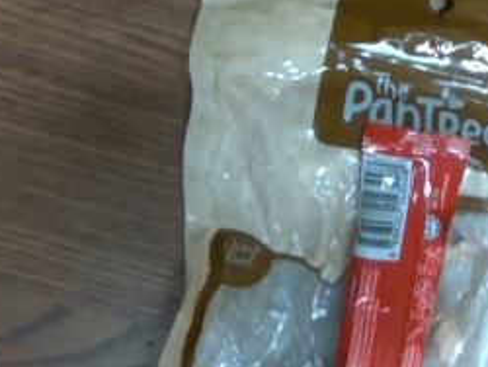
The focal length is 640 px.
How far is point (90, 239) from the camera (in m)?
0.24
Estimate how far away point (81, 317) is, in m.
0.24
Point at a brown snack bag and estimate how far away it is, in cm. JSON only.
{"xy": [342, 41], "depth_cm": 20.2}
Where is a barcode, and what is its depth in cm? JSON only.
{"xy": [385, 170], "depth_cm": 19.7}
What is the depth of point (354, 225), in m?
0.20
